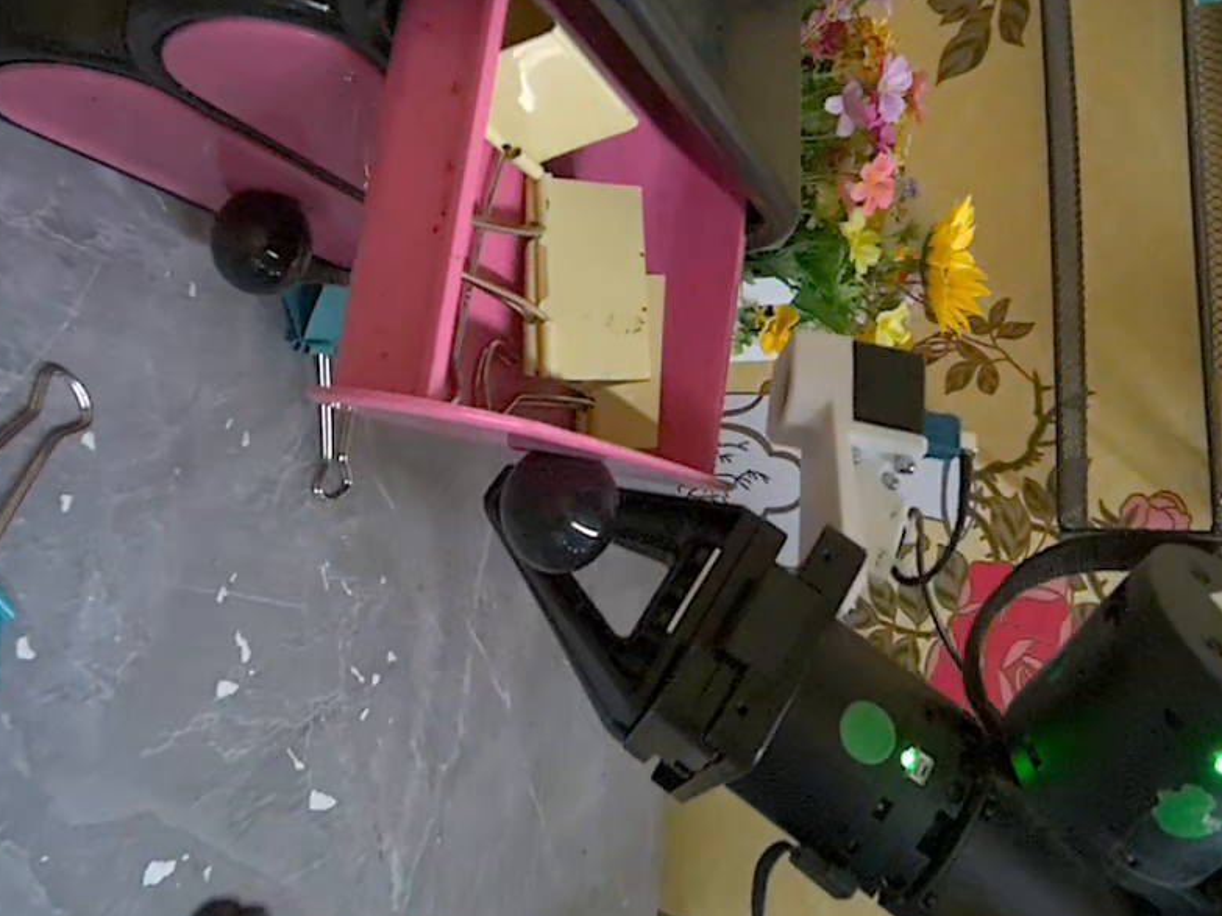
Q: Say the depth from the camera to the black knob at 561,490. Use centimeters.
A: 27.6 centimeters
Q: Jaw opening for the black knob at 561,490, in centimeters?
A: 3.1 centimeters
